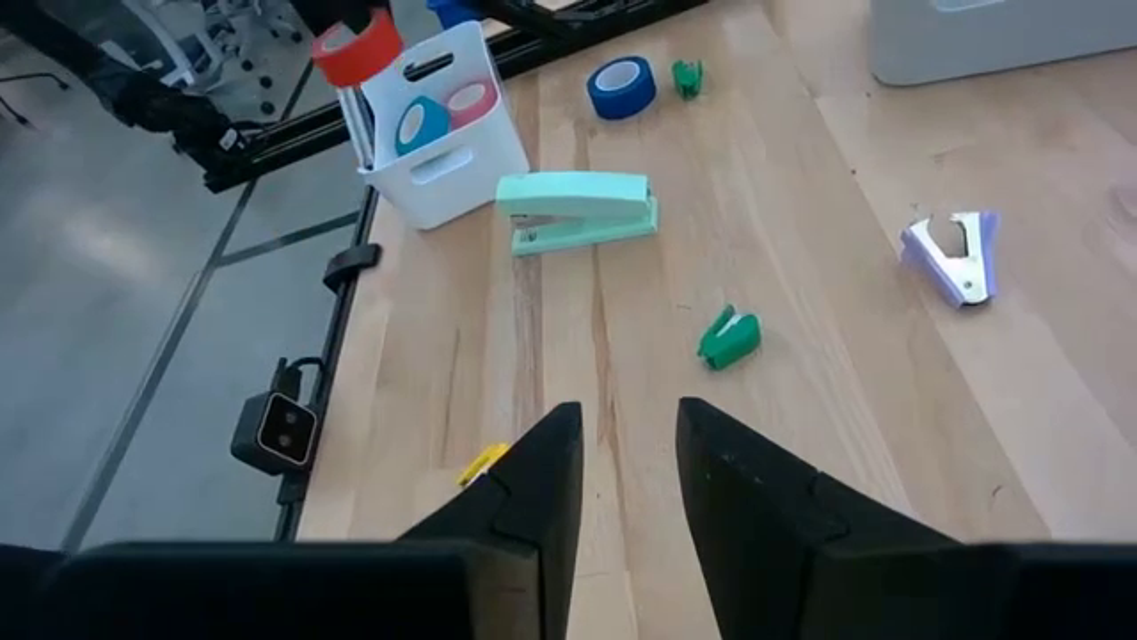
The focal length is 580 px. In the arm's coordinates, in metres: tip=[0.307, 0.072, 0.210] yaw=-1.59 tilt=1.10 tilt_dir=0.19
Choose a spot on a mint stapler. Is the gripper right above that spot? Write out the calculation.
Mint stapler: at (578, 210)
Going straight down, the gripper lands: below the picture
Error right in the picture ≈ -0.071 m
Error up in the picture ≈ 0.278 m
Picture right, in the arm's axes = (cos(yaw), sin(yaw)) = (cos(-1.59), sin(-1.59)) = (-0.019, -1.000)
Picture up, in the arm's axes = (-sin(yaw), cos(yaw)) = (1.000, -0.019)
Move = error right × picture right + error up × picture up = -0.071 × (-0.019, -1.000) + 0.278 × (1.000, -0.019) = (0.279, 0.066) m
Goal = tip + move = (0.307, 0.072) + (0.279, 0.066) = (0.586, 0.138) m
Distance to move = √(0.279² + 0.066²) = 0.287 m
Lined up (within 0.02 m)? 0.287 ≥ 0.02, so no
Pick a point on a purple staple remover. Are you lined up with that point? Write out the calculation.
Purple staple remover: at (954, 255)
Going straight down, the gripper lands: below the picture
Error right in the picture ≈ 0.142 m
Error up in the picture ≈ 0.180 m
Picture right, in the arm's axes = (cos(yaw), sin(yaw)) = (cos(-1.59), sin(-1.59)) = (-0.019, -1.000)
Picture up, in the arm's axes = (-sin(yaw), cos(yaw)) = (1.000, -0.019)
Move = error right × picture right + error up × picture up = 0.142 × (-0.019, -1.000) + 0.180 × (1.000, -0.019) = (0.177, -0.145) m
Goal = tip + move = (0.307, 0.072) + (0.177, -0.145) = (0.484, -0.073) m
Distance to move = √(0.177² + (-0.145)²) = 0.229 m
Lined up (within 0.02 m)? 0.229 ≥ 0.02, so no
